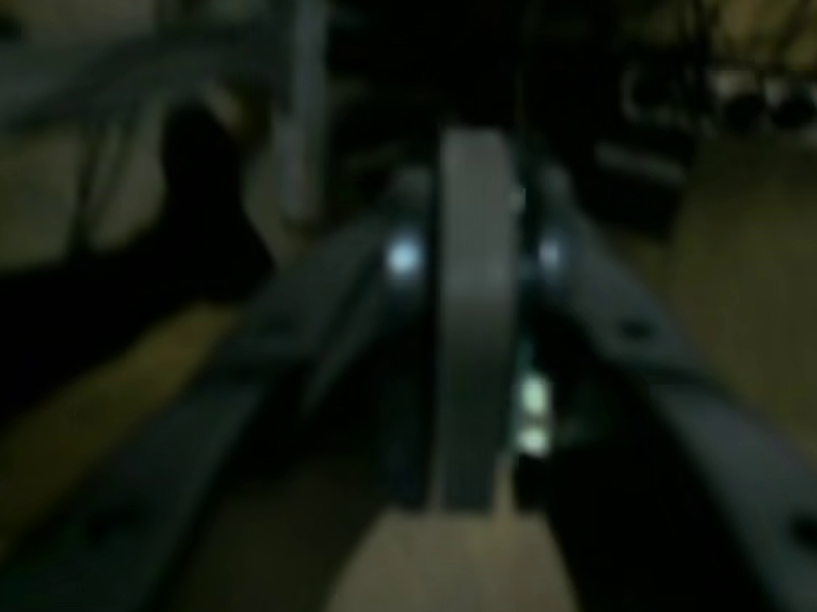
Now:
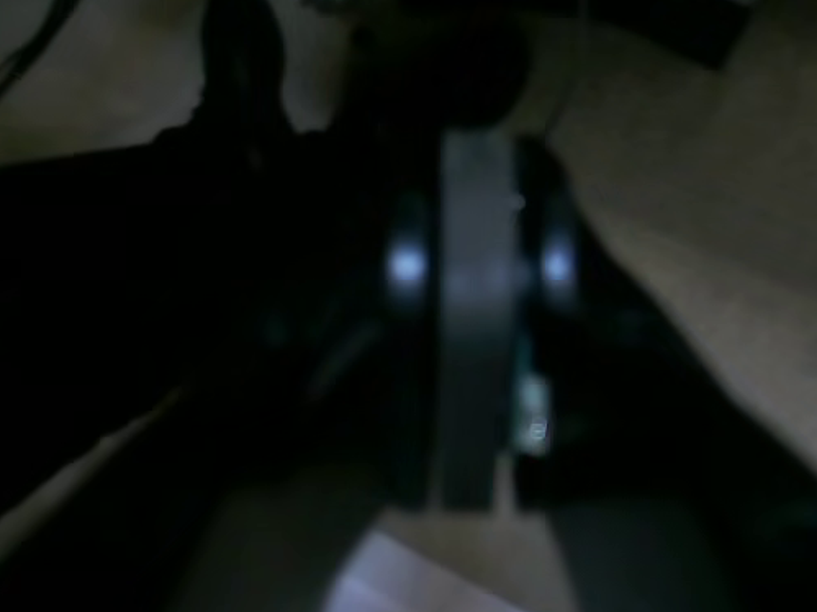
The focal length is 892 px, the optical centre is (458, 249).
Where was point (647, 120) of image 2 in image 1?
hidden
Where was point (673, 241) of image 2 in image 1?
hidden
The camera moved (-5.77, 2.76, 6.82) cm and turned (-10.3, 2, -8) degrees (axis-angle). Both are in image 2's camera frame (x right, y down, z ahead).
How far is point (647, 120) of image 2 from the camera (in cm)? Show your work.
In image 1: hidden, so can't triangulate
Depth by eye ≈ 94.4 cm
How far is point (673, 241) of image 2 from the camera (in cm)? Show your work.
In image 1: hidden, so can't triangulate
Depth by eye ≈ 98.1 cm
